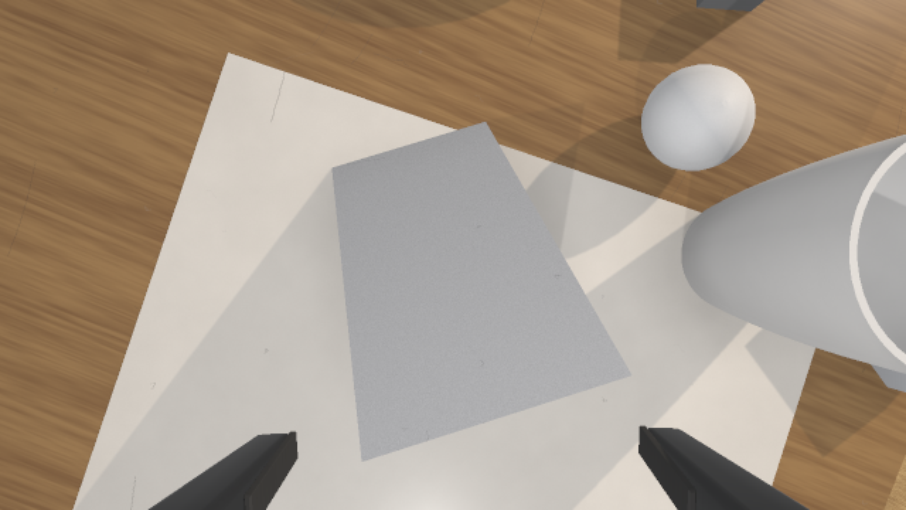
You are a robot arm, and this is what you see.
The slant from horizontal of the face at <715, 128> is 26 degrees.
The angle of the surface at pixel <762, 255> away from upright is 3 degrees.
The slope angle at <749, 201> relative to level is 84 degrees.
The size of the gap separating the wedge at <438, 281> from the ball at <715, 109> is 7.9 cm.
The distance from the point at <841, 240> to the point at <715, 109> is 10.5 cm.
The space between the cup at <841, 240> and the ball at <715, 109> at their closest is 1.8 cm.
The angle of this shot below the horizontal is 88 degrees.
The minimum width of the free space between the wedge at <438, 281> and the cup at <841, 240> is 7.7 cm.
